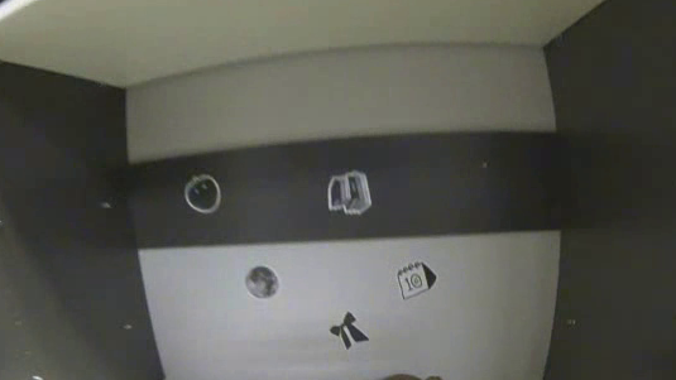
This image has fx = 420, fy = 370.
Looking at this photo, what's the depth of point <159, 158>?
0.468 m

what depth is point <63, 24> at
0.239 m

Q: distance between point <303, 15> and point <595, 13>?
0.248 m

